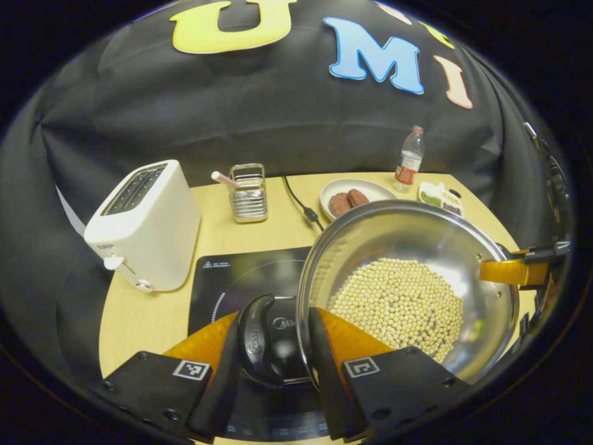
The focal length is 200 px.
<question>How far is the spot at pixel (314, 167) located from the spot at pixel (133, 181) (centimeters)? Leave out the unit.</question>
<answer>50.4</answer>
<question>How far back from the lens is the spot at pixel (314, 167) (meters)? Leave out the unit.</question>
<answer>0.604</answer>
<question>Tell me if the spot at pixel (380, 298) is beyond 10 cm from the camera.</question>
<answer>yes</answer>
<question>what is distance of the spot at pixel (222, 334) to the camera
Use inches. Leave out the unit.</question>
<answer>4.0</answer>
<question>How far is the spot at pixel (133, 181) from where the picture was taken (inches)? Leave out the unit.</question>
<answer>10.8</answer>
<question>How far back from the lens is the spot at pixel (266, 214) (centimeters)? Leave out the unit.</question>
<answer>43.5</answer>
